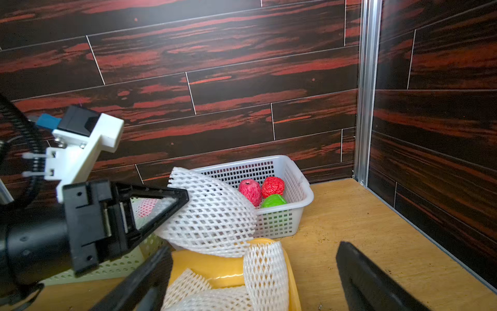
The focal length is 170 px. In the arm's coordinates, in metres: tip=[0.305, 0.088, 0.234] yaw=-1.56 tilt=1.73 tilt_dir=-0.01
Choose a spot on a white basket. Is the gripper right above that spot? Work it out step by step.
White basket: at (278, 219)
Going straight down, the gripper lands: below the image
Error right in the image ~ 0.029 m
Error up in the image ~ 0.226 m
Image right, in the arm's axes = (cos(yaw), sin(yaw)) = (cos(-1.56), sin(-1.56)) = (0.011, -1.000)
Image up, in the arm's axes = (-sin(yaw), cos(yaw)) = (1.000, 0.011)
Move = error right * image right + error up * image up = 0.029 * (0.011, -1.000) + 0.226 * (1.000, 0.011) = (0.226, -0.027) m
Goal = tip + move = (0.305, 0.088) + (0.226, -0.027) = (0.531, 0.061) m
Distance to move = sqrt(0.226**2 + (-0.027)**2) = 0.228 m
Lined up (within 0.02 m)? 0.228 >= 0.02, so no
